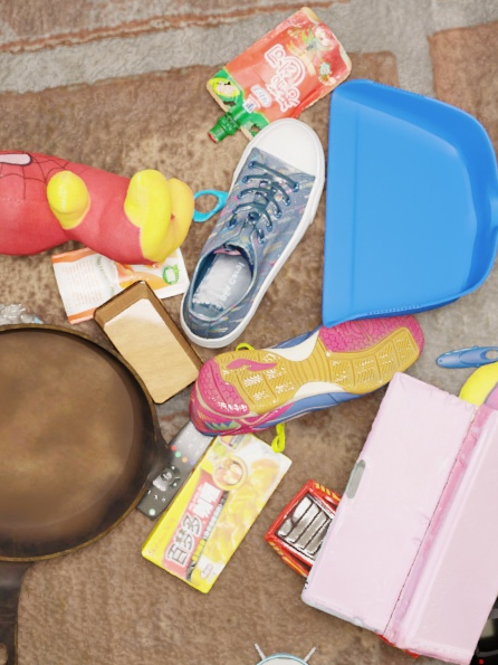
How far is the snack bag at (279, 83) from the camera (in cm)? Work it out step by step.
Opposite edges: (209, 135), (336, 37)
True size ≈ 15.7 cm
Apparent size = √((336 - 209)² + (135 - 37)²) = 160 px
Focal length ≈ 1020 px
Depth = focal length × true size / apparent size = 1020 × 15.7 / 160 = 100.1 cm
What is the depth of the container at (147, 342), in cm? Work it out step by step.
Opposite edges: (116, 294), (183, 390)
True size ≈ 10.9 cm
Apparent size = √((183 - 116)² + (390 - 294)²) = 117 px
Depth = focal length × true size / apparent size = 1020 × 10.9 / 117 = 95.0 cm
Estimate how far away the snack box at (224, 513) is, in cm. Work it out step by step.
Opposite edges: (261, 440), (172, 575)
True size ≈ 15.4 cm
Apparent size = √((261 - 172)² + (575 - 440)²) = 162 px
Depth = focal length × true size / apparent size = 1020 × 15.4 / 162 = 97.0 cm
